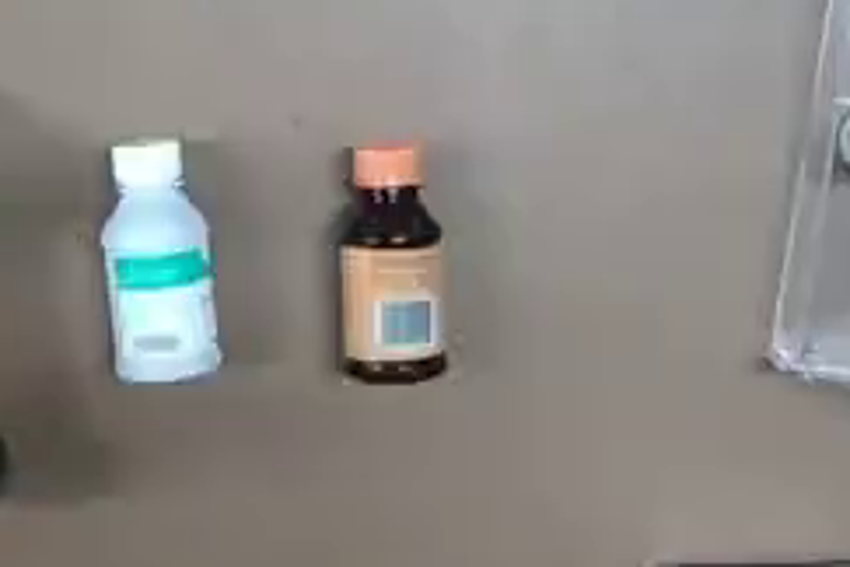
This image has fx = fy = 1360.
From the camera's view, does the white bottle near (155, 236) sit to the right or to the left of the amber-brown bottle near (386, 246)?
Left

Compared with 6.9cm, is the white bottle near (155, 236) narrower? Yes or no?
Yes

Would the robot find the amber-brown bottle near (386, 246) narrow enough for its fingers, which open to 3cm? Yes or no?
No

